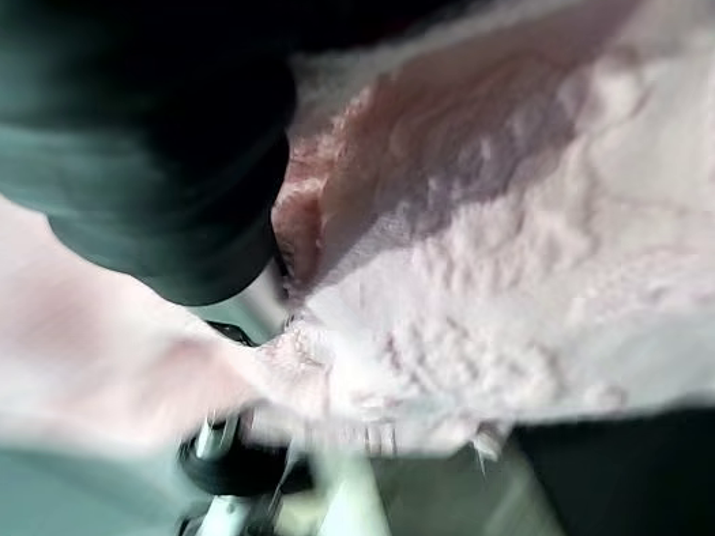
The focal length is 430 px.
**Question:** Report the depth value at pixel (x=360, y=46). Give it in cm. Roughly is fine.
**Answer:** 9 centimetres from the camera.

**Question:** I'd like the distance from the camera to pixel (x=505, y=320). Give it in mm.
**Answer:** Its depth is about 146 millimetres.

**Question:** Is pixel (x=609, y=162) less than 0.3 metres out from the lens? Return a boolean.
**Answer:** true

